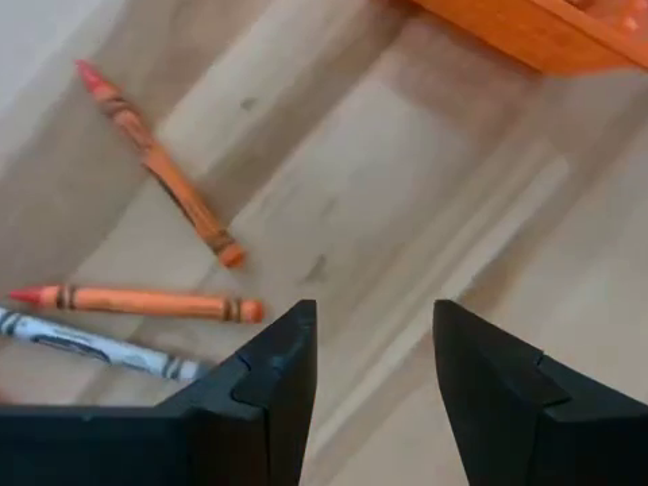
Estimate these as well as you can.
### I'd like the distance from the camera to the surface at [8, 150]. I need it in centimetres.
16.3

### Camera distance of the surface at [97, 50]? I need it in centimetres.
16.2

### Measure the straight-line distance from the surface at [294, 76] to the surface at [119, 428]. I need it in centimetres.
15.4

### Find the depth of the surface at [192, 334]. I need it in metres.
0.172

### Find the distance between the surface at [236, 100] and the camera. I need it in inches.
6.6

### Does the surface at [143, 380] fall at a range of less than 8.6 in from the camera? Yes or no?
Yes.

